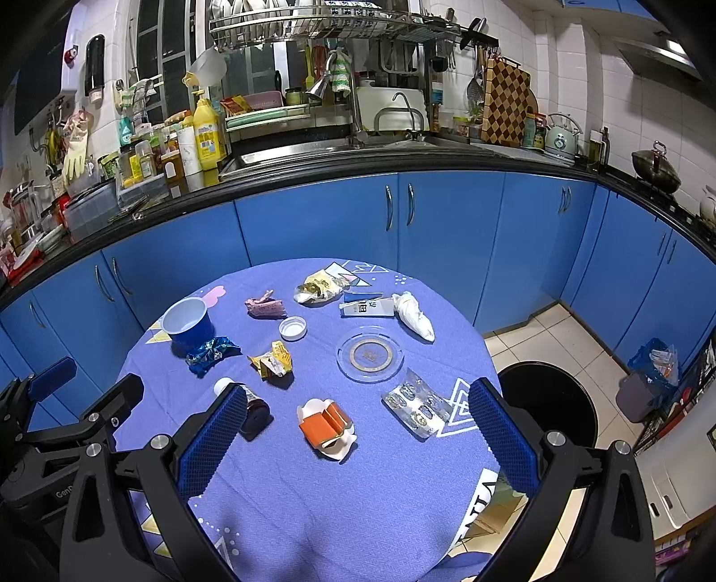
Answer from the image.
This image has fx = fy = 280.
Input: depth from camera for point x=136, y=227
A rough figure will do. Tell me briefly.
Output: The camera sees point x=136, y=227 at a depth of 44 centimeters.
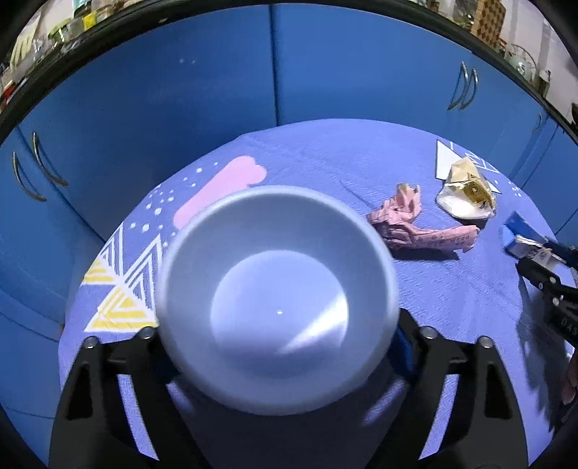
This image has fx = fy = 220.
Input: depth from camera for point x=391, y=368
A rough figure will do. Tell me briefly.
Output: The camera sees point x=391, y=368 at a depth of 9 centimeters.
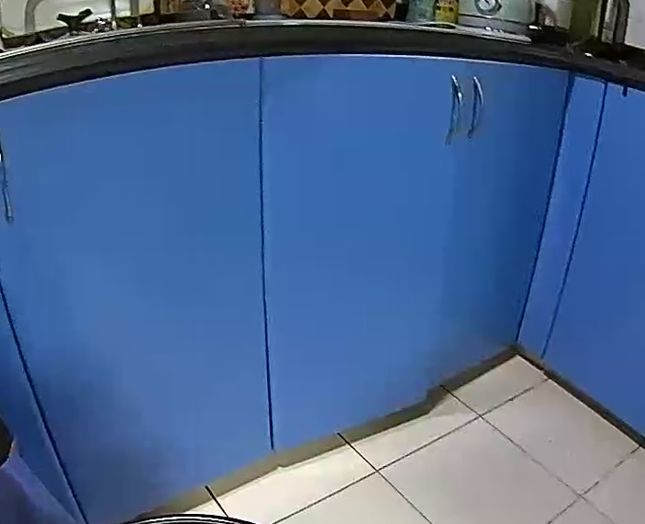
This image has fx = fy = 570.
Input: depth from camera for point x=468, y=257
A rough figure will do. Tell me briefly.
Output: The camera sees point x=468, y=257 at a depth of 108 centimeters.
